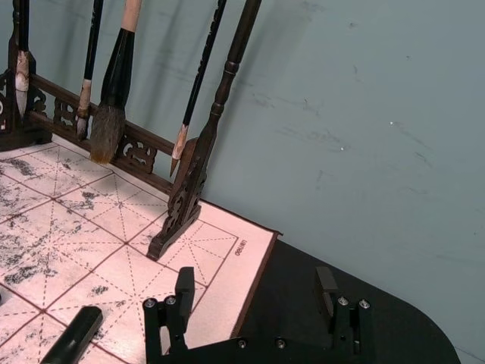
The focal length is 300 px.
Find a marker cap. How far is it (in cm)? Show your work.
Position in the image: (74, 337)
Endpoints: (64, 331), (86, 348)
Size in the image = √((86 − 64)² + (348 − 331)²) = 28 px
True size ≈ 1.9 cm
Depth = focal length × true size ÷ size in the image = 300 × 1.9 ÷ 28 = 20.4 cm
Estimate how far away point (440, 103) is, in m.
0.33
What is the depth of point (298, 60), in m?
0.35
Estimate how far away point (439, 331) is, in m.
0.37
